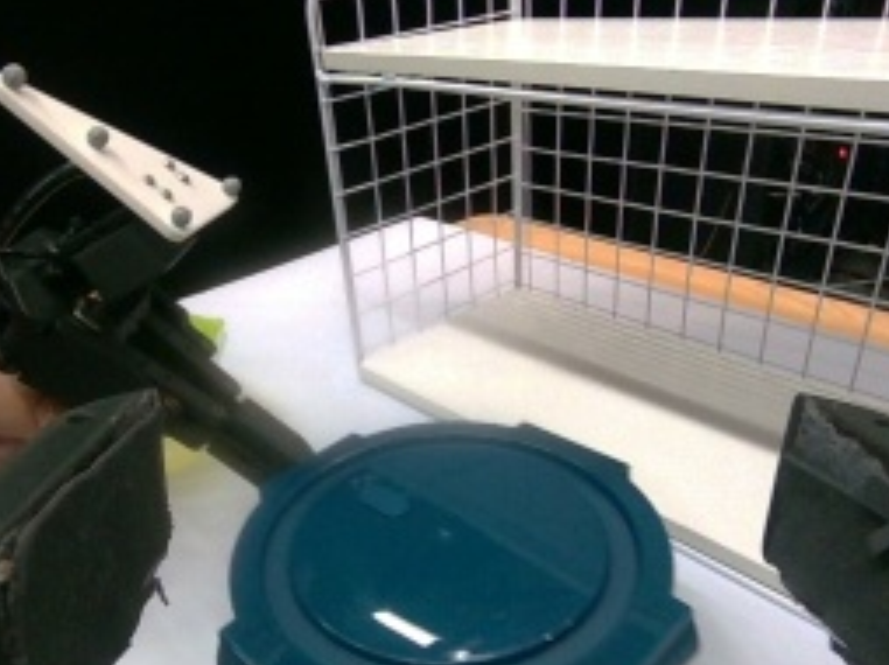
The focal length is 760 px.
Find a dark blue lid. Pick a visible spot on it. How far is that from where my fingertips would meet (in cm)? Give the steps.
Where the fingertips would meet: at (450, 442), depth: about 11.2 cm
Dark blue lid: at (456, 610), depth: about 23.1 cm
Forward = object depth - fingertip depth = 23.1 - 11.2 = 11.9 cm
Right of the fingertips: about 1.1 cm
Down from the fingertips: about 5.8 cm
Straight-line distance = sqrt(forward^2 + right^2 + down^2) = sqrt(11.9^2 + 1.1^2 + 5.8^2) = 13.3 cm
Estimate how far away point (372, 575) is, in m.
0.247
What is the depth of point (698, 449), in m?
0.379
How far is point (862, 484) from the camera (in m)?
0.078
